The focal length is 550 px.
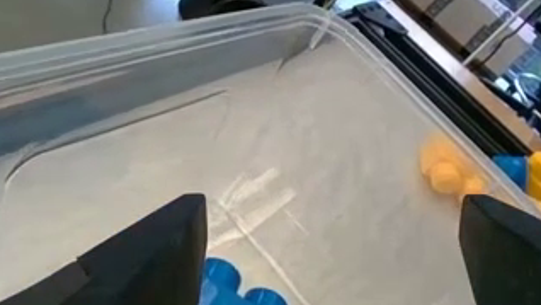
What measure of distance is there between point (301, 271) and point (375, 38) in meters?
0.362

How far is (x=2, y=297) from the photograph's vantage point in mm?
275

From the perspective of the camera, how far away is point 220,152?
0.418 m

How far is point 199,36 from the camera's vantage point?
233 mm

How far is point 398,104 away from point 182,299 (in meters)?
0.539

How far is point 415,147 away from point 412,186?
0.061m

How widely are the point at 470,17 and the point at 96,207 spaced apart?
10.656 feet

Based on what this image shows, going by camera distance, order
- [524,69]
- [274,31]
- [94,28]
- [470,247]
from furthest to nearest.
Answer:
[524,69] > [94,28] > [274,31] > [470,247]

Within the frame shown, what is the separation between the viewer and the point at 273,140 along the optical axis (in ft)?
1.504

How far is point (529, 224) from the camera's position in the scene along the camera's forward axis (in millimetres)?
88

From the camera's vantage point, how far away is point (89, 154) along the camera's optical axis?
0.358m

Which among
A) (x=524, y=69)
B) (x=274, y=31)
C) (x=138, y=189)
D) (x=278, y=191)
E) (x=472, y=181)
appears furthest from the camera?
(x=524, y=69)

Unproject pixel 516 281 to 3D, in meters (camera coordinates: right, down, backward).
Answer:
(0.038, 0.020, -0.085)

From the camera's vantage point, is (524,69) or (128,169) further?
(524,69)

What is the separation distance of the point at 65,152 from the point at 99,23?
1.568 metres

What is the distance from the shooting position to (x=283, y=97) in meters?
0.504

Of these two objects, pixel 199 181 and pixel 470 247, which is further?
pixel 199 181

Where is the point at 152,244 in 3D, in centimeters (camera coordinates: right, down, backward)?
(-1.7, 1.3, -8.2)

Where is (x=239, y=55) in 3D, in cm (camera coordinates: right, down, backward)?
(-1.5, -4.7, -26.4)

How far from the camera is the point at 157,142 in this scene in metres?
0.393

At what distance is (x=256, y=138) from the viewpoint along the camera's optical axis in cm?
44.9

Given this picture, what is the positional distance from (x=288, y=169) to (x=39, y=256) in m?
0.205

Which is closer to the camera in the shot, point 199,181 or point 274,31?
point 274,31
